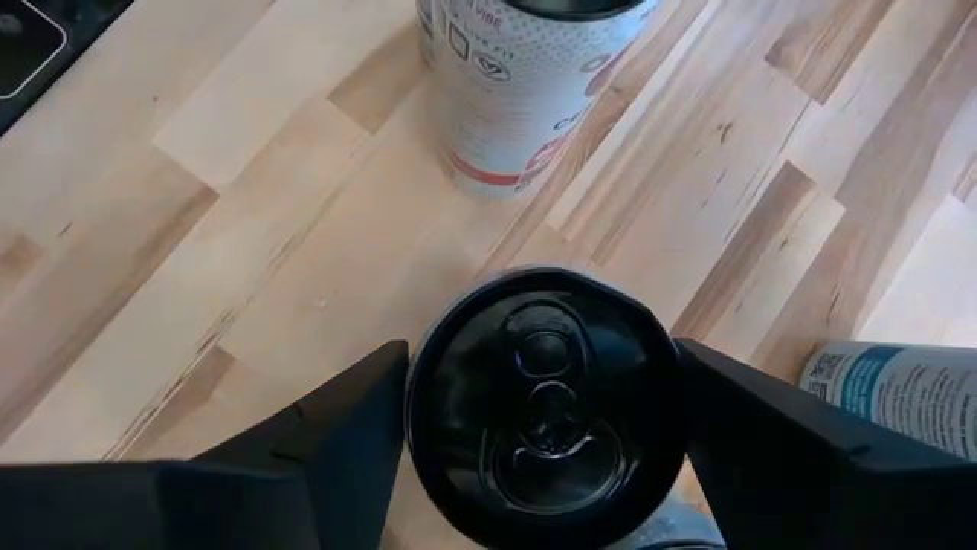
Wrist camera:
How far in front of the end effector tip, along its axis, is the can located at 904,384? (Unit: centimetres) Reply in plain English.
About 7.7 cm.

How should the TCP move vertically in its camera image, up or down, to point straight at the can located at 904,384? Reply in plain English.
Nudge it down.

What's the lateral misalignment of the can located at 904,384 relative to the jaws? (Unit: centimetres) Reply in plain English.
15.6 cm right or so.

